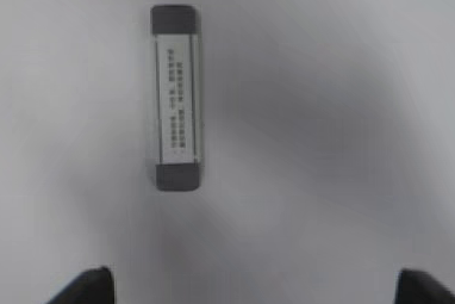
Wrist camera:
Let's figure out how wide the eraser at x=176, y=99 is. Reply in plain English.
roughly 16mm
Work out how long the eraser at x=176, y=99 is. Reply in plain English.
Best guess, 64mm.
